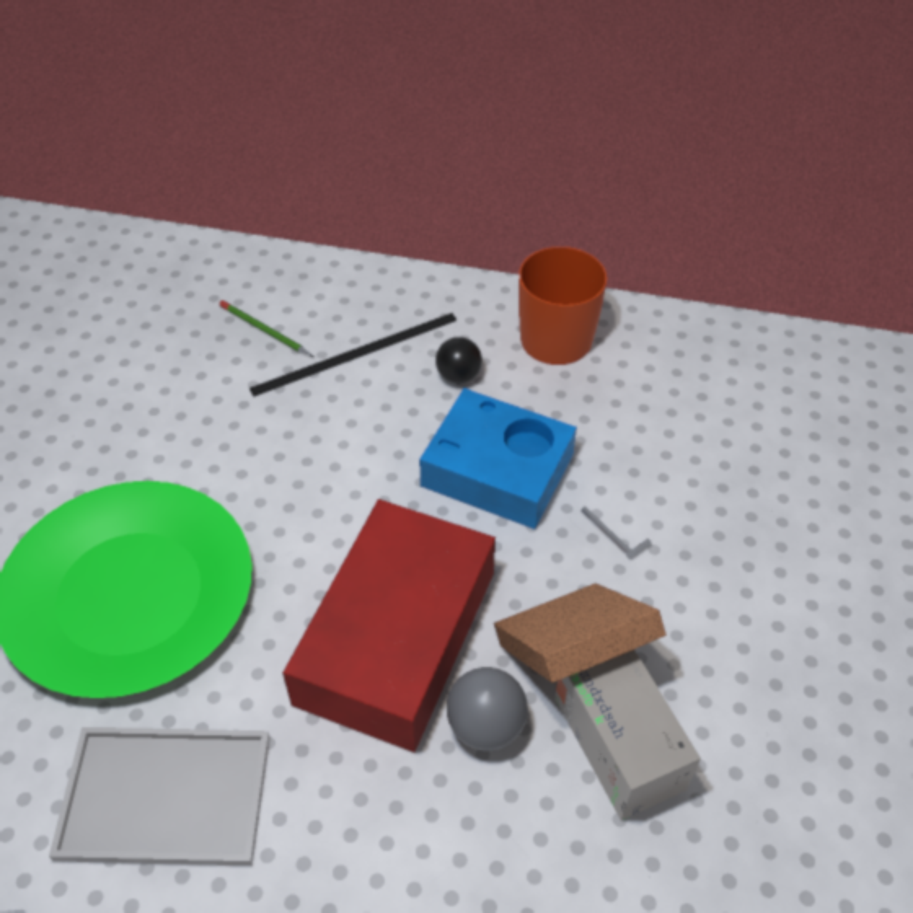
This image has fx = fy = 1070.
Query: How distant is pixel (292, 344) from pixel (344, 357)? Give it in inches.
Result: 2.0
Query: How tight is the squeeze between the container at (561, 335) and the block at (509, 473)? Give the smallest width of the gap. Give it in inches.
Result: 3.4
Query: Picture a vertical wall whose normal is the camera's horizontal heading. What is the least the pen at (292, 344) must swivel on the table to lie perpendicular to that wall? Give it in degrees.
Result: 53
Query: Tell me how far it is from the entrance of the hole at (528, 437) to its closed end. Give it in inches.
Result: 0.7
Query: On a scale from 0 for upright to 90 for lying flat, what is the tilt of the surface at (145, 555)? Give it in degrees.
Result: 90
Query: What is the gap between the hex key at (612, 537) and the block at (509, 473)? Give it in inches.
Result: 1.1
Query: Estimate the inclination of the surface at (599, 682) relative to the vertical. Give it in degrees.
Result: 90
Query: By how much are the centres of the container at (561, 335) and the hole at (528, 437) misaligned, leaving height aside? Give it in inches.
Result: 6.1
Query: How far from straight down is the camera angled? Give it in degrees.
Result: 39
